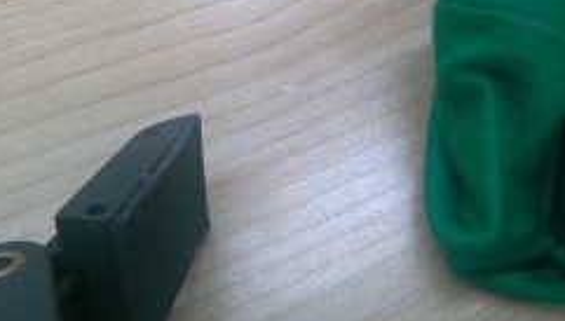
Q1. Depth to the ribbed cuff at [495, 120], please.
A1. 0.088 meters

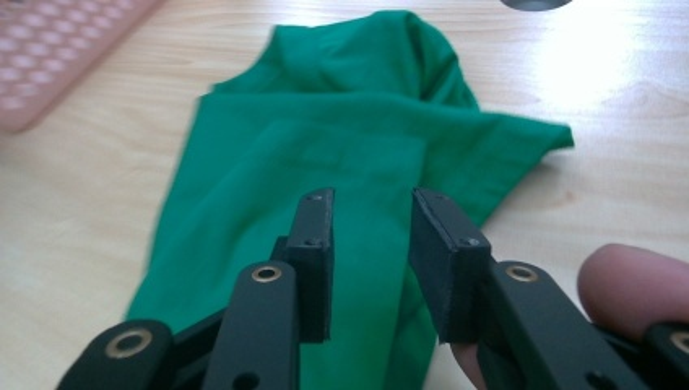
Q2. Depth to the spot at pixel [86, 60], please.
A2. 0.318 meters

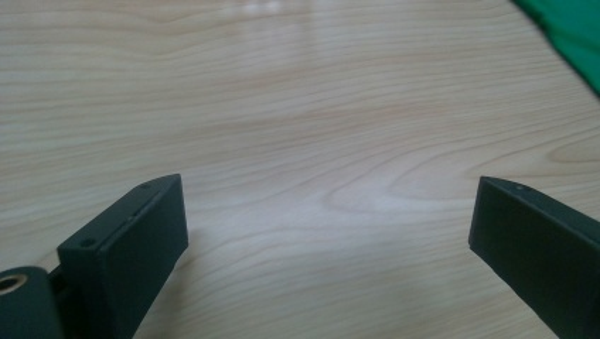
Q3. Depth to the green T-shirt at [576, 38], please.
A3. 0.201 meters

